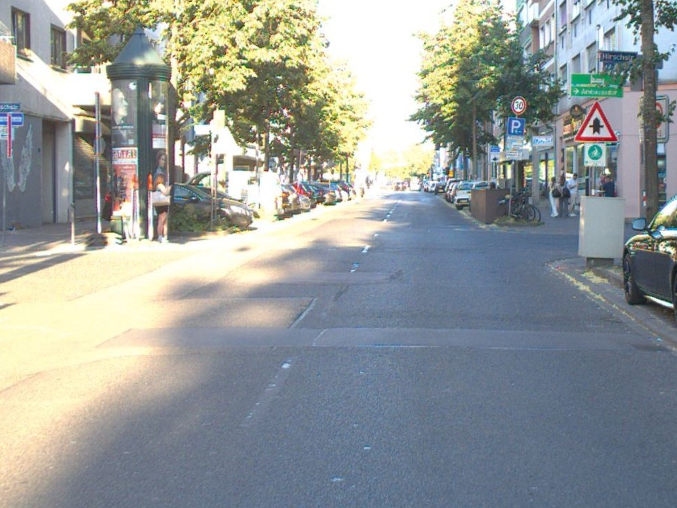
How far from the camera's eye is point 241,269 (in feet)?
66.9

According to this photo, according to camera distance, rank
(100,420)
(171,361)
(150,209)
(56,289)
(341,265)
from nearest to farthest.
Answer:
(100,420)
(171,361)
(56,289)
(341,265)
(150,209)

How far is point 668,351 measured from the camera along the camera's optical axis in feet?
35.6

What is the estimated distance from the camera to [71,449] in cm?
685

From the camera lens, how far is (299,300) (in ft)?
49.6

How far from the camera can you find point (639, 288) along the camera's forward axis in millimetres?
14347

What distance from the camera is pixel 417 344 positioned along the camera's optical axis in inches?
433

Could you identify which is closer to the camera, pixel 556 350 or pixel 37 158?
pixel 556 350

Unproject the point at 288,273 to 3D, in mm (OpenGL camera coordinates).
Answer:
(-847, -315, -20016)

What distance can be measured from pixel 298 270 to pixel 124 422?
12878mm

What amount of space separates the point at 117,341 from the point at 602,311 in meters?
6.03

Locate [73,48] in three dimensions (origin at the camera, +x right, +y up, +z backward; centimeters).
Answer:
(-943, 699, -4136)

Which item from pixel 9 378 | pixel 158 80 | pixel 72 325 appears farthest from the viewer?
pixel 158 80

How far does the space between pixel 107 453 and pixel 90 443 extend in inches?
13.4

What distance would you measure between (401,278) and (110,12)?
1876 cm

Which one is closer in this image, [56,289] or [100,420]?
[100,420]

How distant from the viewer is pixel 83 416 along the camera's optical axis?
7903mm

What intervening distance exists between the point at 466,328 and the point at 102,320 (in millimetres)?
4191

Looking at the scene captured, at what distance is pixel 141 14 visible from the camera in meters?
34.4

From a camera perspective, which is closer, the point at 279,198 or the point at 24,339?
the point at 24,339

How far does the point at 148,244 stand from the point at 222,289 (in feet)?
34.9

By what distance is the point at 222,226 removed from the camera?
3319 cm

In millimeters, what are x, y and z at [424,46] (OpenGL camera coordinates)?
(5101, 11818, -67617)
